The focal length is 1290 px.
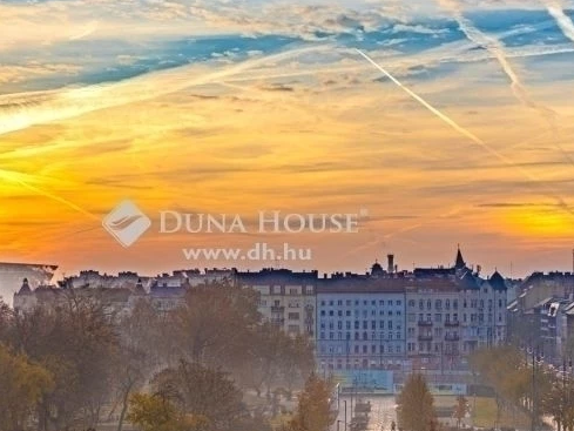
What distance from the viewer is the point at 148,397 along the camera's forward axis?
72324mm

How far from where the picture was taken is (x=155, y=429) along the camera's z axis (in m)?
70.5

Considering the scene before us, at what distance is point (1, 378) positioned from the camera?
74.3 metres

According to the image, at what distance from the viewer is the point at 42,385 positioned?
252 feet

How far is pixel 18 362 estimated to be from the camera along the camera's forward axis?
7557cm
